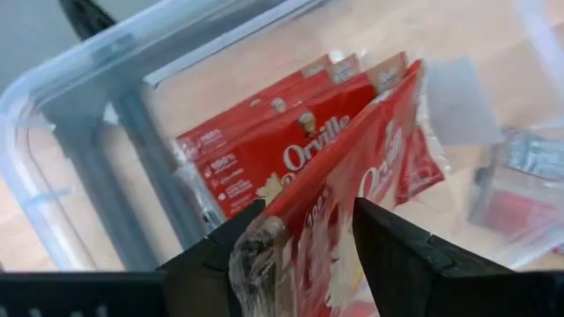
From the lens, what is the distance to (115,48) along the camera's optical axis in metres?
0.258

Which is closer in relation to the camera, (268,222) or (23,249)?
(268,222)

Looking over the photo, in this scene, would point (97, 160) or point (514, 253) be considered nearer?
point (97, 160)

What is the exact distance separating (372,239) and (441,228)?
248 millimetres

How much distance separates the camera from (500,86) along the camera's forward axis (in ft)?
0.935

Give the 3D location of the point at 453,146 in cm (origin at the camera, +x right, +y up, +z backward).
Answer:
(17.0, 1.5, -28.6)

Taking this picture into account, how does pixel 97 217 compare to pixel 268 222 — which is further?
pixel 97 217

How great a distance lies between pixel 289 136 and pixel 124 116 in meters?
0.169

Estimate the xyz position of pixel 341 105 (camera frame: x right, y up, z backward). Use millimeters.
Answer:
(36, 36, -182)

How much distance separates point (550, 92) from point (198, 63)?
0.353 meters

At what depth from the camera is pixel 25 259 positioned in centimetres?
27.2

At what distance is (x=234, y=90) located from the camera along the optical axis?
0.273 metres

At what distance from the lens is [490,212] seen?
0.290 m

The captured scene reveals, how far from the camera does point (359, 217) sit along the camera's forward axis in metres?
0.096

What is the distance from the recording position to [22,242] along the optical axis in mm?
271

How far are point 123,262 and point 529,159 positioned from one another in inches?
15.92

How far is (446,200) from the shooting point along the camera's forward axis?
28.8 cm
